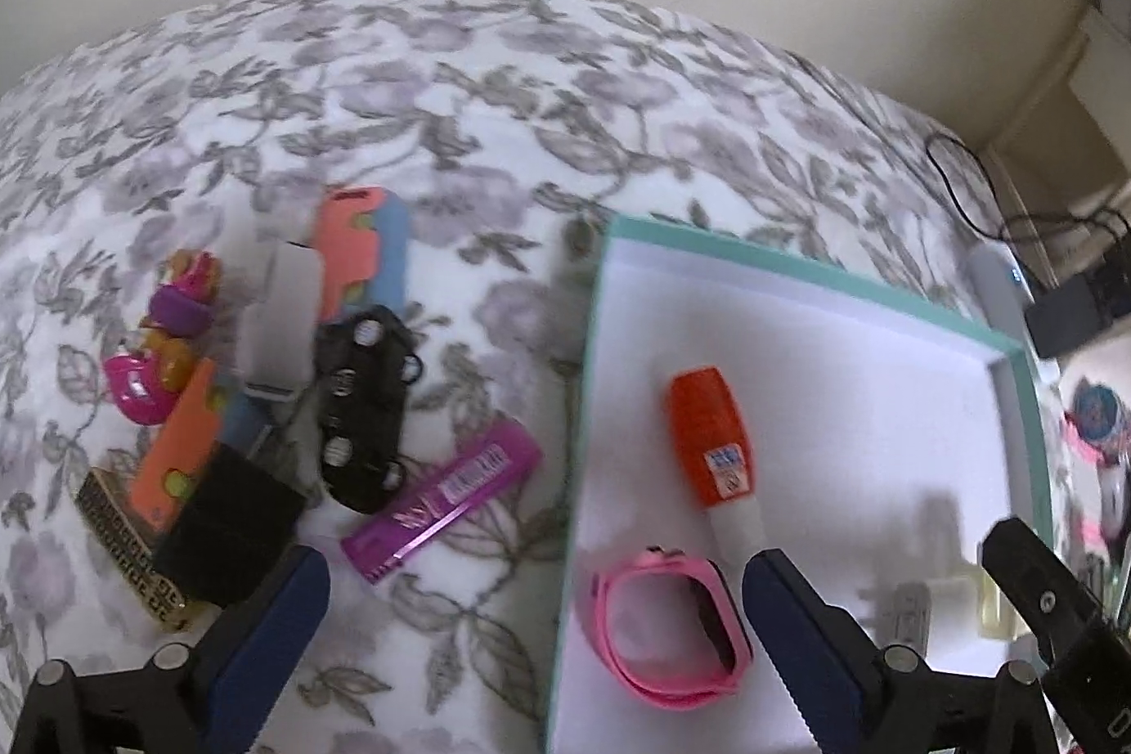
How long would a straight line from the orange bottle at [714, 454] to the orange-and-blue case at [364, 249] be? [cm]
My estimate is 16.0 cm.
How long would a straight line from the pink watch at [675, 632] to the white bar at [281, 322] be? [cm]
My estimate is 17.9 cm.
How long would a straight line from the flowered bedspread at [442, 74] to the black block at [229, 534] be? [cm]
My estimate is 28.6 cm.
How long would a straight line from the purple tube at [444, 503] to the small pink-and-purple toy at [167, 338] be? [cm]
My estimate is 13.6 cm.
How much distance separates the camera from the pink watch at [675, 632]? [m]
Looks like 0.168 m.
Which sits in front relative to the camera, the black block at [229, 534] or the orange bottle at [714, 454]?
That's the black block.
